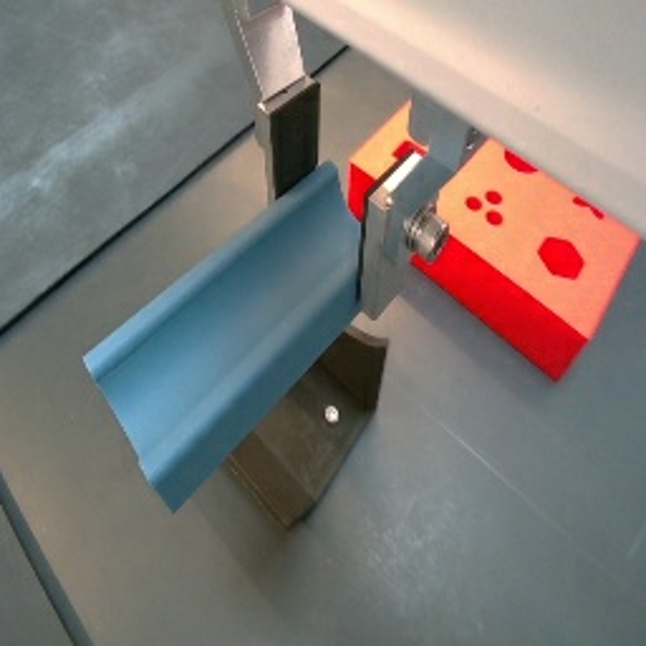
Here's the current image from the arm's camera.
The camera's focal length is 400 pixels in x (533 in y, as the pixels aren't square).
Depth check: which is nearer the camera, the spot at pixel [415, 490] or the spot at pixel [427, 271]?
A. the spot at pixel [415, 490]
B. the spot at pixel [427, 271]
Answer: A. the spot at pixel [415, 490]
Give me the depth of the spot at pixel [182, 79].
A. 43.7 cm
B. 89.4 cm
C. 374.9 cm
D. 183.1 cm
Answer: A. 43.7 cm
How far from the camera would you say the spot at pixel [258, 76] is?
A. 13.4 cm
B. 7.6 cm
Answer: A. 13.4 cm
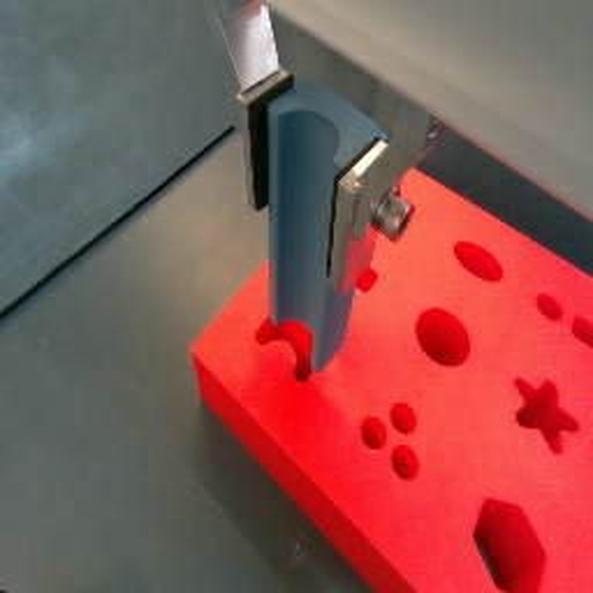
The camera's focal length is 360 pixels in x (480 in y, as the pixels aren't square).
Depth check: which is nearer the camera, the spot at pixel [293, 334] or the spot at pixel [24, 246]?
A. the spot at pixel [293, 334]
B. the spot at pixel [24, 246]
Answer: A. the spot at pixel [293, 334]
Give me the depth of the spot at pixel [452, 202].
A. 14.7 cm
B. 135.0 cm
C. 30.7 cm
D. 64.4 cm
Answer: C. 30.7 cm
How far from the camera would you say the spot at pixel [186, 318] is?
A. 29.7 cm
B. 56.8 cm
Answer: A. 29.7 cm
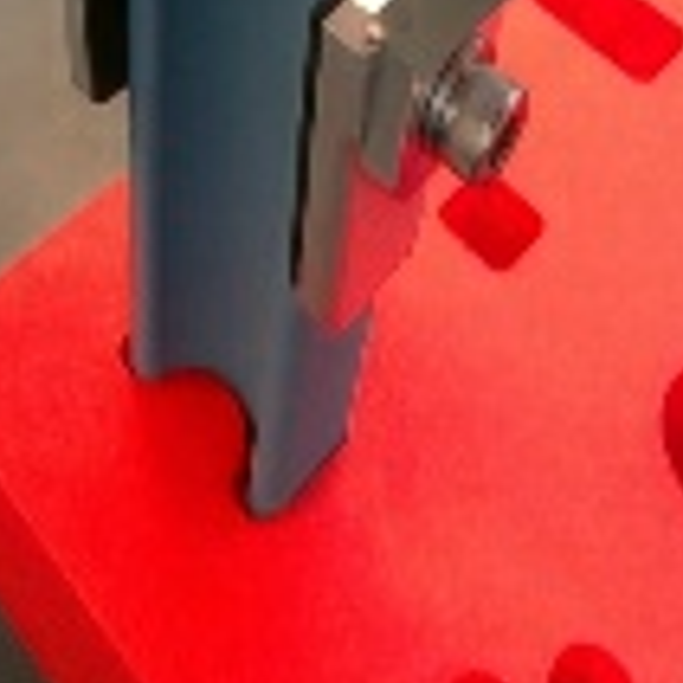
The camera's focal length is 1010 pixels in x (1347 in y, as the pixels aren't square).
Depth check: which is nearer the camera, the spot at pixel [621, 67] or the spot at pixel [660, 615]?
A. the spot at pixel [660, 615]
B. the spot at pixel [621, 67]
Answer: A. the spot at pixel [660, 615]
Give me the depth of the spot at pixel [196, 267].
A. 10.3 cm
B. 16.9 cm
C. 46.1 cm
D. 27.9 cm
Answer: B. 16.9 cm
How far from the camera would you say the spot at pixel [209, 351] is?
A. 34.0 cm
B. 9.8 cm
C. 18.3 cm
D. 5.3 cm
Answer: C. 18.3 cm
